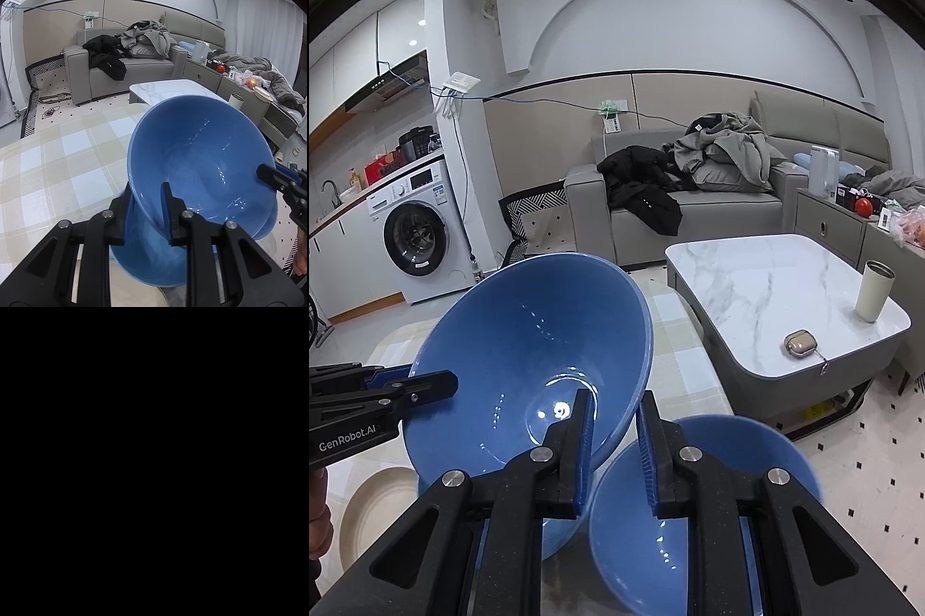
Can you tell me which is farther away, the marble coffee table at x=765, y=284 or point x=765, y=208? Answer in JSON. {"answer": "point x=765, y=208"}
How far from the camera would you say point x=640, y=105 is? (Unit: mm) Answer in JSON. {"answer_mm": 1806}
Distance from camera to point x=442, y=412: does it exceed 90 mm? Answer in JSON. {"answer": true}
